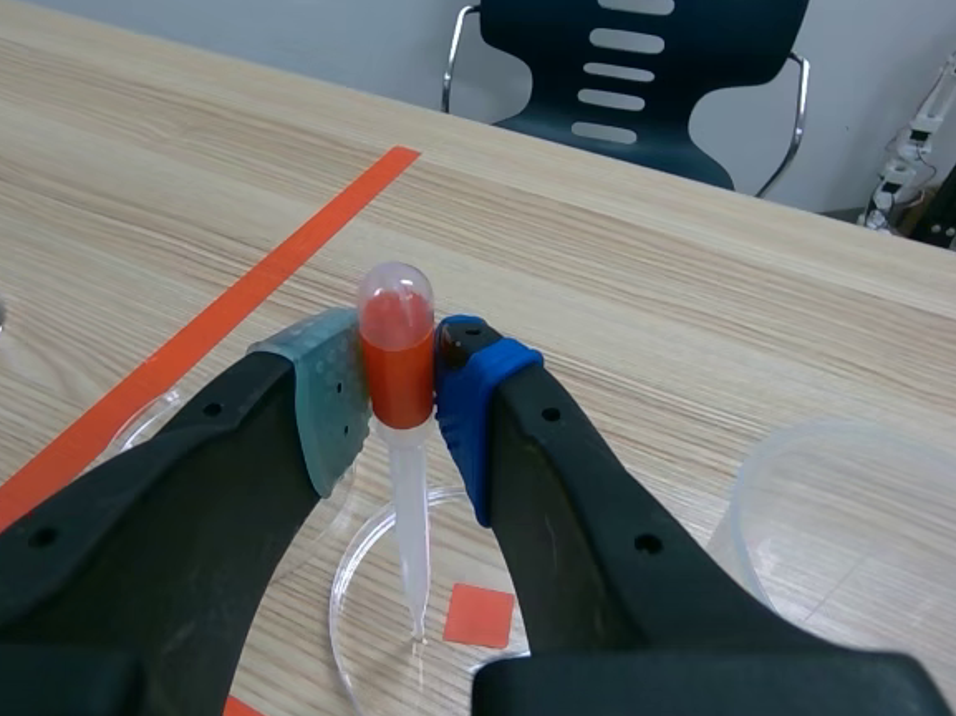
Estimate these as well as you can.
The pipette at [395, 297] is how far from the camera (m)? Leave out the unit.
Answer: 0.109
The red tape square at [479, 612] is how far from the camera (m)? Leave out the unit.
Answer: 0.214
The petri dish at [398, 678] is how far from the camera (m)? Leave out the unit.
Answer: 0.197
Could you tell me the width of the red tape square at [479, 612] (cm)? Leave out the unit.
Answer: 2.1
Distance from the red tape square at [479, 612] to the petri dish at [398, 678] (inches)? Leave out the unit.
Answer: 1.3
